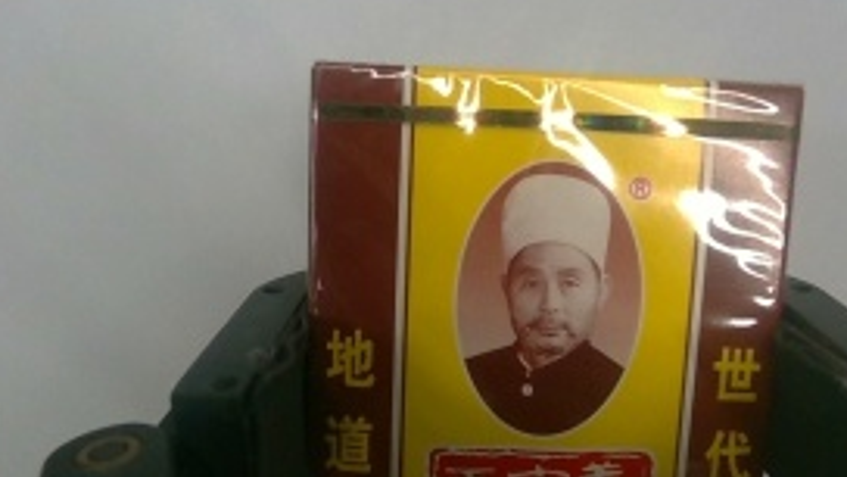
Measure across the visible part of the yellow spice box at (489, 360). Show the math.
Actual span ≈ 5.5 cm
Edges: (312, 356), (769, 368)
Apparent span = √((769 - 312)² + (368 - 356)²) = 457 px
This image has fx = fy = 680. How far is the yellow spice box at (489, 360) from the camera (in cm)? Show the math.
Depth = focal length · actual span / apparent span = 680 · 5.5 / 457 = 8.2 cm
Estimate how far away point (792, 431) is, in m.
0.08
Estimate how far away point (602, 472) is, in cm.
8.2
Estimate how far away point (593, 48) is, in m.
0.13
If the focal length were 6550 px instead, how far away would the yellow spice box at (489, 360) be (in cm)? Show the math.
Depth = focal length · actual span / apparent span = 6550 · 5.5 / 457 = 78.8 cm
